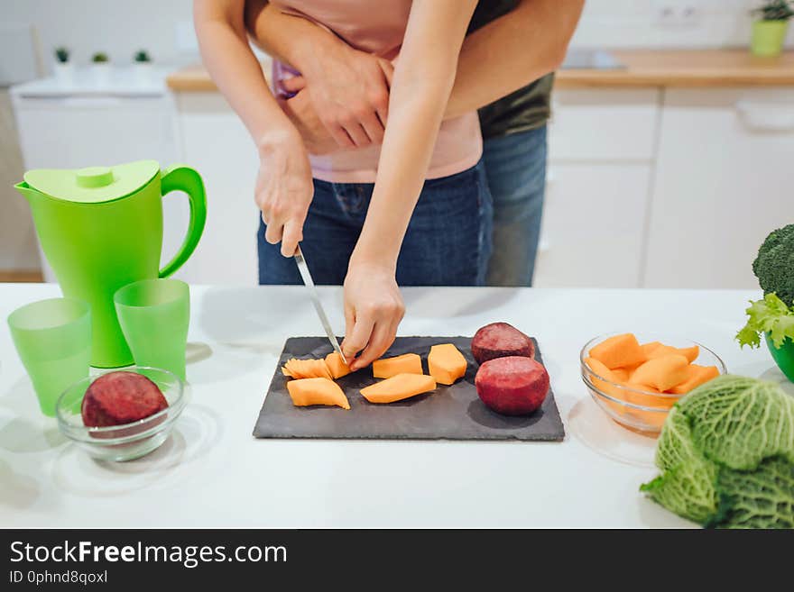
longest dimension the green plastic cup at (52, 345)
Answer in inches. Estimated 4.8 inches.
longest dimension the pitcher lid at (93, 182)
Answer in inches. Estimated 5.4 inches.
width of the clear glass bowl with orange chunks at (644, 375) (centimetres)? That'd be about 14.3 centimetres.
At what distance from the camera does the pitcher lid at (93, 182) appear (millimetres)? Close to 1288 millimetres.
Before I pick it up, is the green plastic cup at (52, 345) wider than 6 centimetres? yep
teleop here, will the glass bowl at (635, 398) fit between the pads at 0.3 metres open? yep
